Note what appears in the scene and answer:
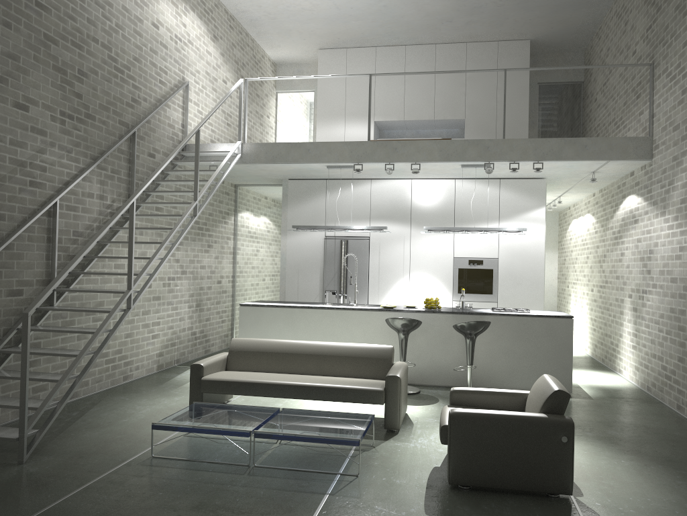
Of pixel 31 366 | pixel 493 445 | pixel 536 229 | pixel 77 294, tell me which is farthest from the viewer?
pixel 536 229

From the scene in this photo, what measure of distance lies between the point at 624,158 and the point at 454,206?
268 centimetres

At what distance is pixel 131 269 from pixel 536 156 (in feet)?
17.4

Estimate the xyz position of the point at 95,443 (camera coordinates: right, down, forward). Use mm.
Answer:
(-2069, 1548, 4966)

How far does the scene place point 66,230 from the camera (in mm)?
6275

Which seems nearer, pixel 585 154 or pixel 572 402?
pixel 572 402

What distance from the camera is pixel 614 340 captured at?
9.29 metres

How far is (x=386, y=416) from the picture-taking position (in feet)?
18.1

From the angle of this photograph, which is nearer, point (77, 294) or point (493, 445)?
point (493, 445)

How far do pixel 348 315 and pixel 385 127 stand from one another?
5.88 m

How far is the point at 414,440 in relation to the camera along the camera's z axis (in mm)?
5287

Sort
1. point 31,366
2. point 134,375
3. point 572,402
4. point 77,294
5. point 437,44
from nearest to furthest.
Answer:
point 31,366, point 77,294, point 572,402, point 134,375, point 437,44

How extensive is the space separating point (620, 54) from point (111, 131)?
7640 millimetres

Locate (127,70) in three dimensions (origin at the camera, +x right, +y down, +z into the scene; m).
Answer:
(-2.68, -2.32, 7.36)

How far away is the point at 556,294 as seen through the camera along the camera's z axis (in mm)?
14708

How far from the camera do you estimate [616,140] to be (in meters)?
7.75

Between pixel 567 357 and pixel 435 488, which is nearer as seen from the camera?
pixel 435 488

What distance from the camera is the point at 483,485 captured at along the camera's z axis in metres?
4.08

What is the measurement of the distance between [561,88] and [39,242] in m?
10.3

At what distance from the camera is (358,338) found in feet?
26.0

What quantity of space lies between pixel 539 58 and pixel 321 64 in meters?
4.48

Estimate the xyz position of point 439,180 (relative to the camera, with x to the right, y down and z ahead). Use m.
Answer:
(1.56, -1.26, 9.65)

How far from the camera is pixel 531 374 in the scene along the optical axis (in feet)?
24.6
